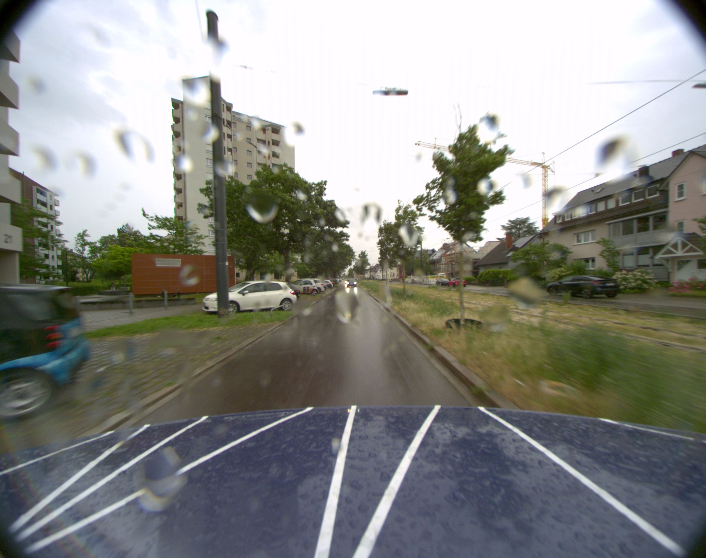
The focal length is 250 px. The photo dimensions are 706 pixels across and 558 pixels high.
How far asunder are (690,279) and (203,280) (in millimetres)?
35803

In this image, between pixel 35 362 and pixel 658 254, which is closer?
pixel 35 362

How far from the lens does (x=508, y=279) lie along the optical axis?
31293mm

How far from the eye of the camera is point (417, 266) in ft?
231

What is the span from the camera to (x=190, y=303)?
14.6 meters

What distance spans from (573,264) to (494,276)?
1182cm

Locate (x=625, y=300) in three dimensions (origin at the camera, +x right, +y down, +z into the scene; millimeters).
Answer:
(16513, 1153, 15108)

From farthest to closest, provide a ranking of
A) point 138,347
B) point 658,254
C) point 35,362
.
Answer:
point 658,254 > point 138,347 > point 35,362

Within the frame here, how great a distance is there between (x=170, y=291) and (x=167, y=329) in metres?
16.7

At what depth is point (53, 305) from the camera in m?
3.37

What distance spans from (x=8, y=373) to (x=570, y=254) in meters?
36.6

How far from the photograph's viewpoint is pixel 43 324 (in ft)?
9.78

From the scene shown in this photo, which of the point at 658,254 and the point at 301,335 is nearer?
the point at 301,335

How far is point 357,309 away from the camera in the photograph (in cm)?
1333

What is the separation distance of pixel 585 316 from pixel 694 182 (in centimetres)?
1805

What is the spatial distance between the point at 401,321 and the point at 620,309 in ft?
29.5

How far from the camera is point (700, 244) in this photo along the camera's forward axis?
1442 cm

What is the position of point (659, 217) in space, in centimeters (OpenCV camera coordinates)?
(2679, -567, 2174)

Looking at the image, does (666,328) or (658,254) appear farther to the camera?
(658,254)

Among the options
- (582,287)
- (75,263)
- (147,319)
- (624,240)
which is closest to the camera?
(147,319)

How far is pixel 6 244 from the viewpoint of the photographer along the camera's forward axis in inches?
497

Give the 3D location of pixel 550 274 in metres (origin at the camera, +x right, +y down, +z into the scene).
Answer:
(20.02, -0.74, 25.29)

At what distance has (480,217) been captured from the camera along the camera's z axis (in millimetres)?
6210
